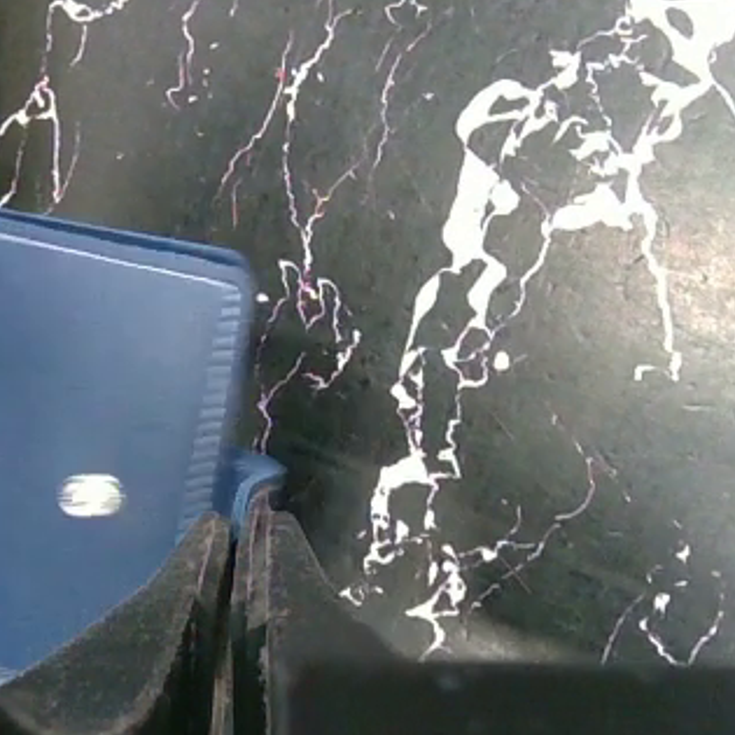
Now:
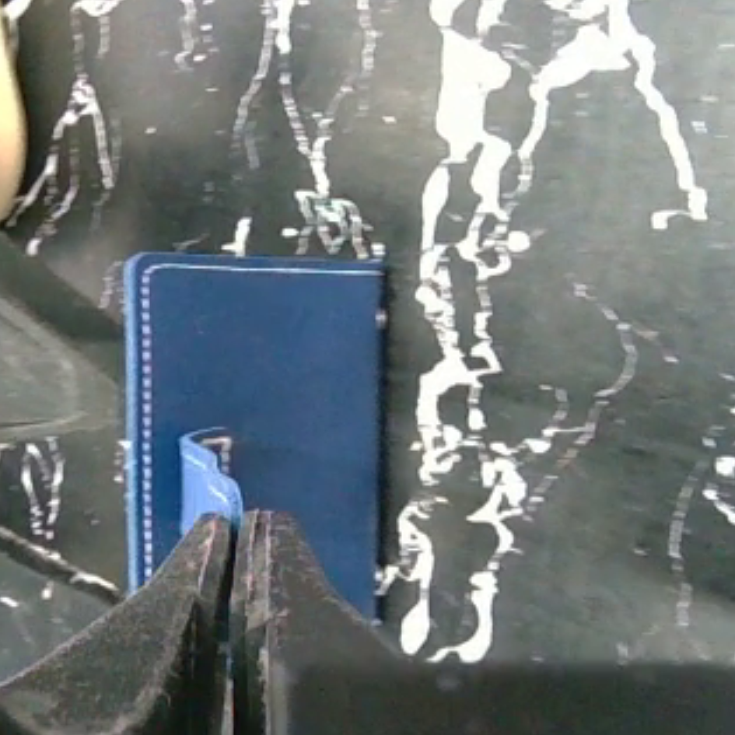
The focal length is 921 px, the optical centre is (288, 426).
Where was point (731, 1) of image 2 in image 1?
[732, 197]
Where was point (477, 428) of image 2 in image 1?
[428, 527]
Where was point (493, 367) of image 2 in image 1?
[455, 473]
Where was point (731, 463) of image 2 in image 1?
[665, 600]
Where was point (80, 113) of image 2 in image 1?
[37, 115]
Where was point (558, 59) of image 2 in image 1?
[573, 205]
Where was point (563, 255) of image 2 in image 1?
[543, 383]
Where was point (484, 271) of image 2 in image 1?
[461, 381]
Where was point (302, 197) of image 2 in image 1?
[284, 266]
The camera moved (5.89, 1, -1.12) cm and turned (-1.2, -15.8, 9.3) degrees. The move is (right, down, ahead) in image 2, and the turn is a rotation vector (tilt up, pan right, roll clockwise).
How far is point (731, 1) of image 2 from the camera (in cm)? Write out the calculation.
Match in image 1: (732, 197)
Lens distortion: small
Without the rotation = (732, 197) rotated by (1.2, 15.8, -9.3) degrees = (1049, 23)
Parallax in x = 1049 - 731 = 318 px
Pixels from centre = 1049 - 288 = 761 px
Depth = (focal length * move right - pixels from centre * move ahead) / parallax = (921 * 5.89 - 761 * (-1.12)) / 318 = (5424.69 - (-852.32)) / 318 = 6277.01 / 318 = 19.7 cm
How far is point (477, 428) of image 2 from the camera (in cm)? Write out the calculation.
Match in image 1: (428, 527)
Lens distortion: small
Without the rotation = (428, 527) rotated by (1.2, 15.8, -9.3) degrees = (720, 468)
Parallax in x = 720 - 477 = 243 px
Pixels from centre = 720 - 288 = 432 px
Depth = (focal length * move right - pixels from centre * move ahead) / parallax = (921 * 5.89 - 432 * (-1.12)) / 243 = (5424.69 - (-483.84)) / 243 = 5908.53 / 243 = 24.3 cm
